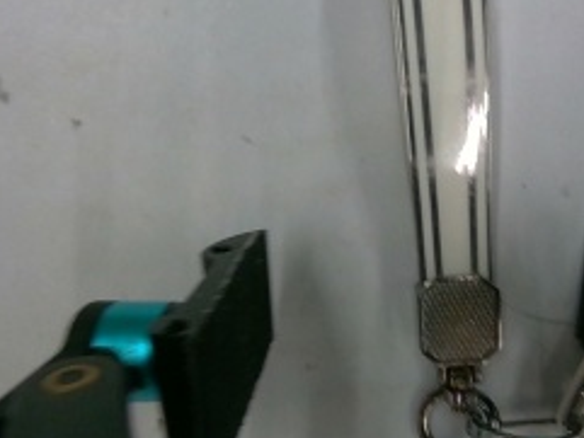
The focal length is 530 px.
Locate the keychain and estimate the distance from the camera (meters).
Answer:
(449,173), 0.105 meters

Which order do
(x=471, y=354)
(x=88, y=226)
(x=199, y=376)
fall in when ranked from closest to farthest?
1. (x=199, y=376)
2. (x=471, y=354)
3. (x=88, y=226)

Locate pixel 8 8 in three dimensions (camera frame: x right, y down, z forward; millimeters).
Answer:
(-61, -46, 128)

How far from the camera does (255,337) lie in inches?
3.51

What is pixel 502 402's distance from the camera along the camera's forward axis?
0.339 feet

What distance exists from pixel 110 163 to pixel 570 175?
0.099m

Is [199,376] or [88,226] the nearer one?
[199,376]

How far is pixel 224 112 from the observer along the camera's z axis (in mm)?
118

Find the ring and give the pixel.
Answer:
(442,424)

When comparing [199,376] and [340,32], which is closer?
[199,376]

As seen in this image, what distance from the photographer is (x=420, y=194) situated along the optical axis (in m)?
0.107

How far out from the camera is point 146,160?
0.120 m

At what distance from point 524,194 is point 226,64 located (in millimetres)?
70

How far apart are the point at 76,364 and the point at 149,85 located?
0.069m

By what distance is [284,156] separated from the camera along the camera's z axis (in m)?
0.115

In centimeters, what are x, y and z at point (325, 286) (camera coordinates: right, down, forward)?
(0.7, 1.5, 11.2)

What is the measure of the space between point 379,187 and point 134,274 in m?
0.056

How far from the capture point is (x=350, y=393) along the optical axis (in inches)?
4.31

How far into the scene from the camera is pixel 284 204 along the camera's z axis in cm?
11.5
